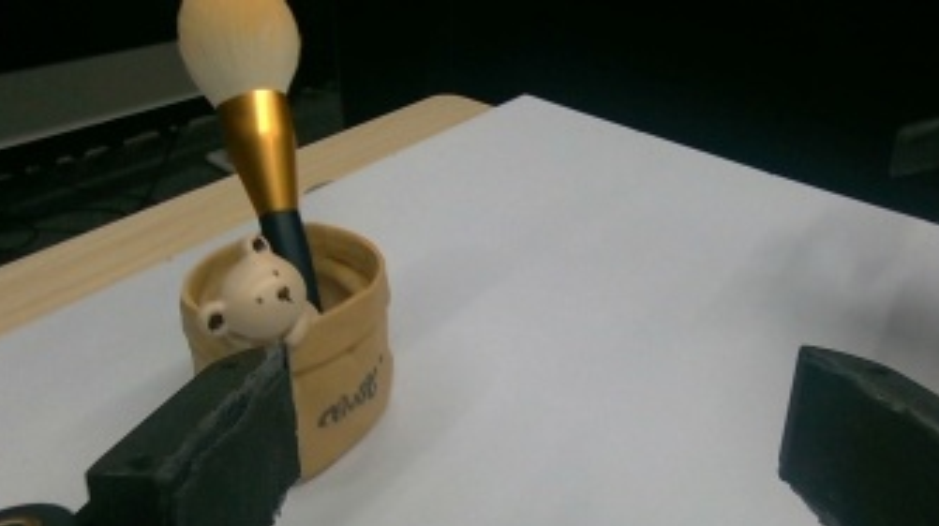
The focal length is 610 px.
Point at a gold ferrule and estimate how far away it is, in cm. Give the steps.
Location: (257, 113)
Opposite edges: (249, 94), (278, 209)
Size in pixels = √((278 - 249)² + (209 - 94)²) = 119 px
Physical size ≈ 4.4 cm
Distance from the camera = focal length × physical size / size in pixels = 610 × 4.4 / 119 = 22.6 cm
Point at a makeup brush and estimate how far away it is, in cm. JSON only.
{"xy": [240, 35], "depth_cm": 22.8}
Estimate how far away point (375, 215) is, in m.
0.418
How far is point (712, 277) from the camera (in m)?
0.393
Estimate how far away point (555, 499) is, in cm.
25.8
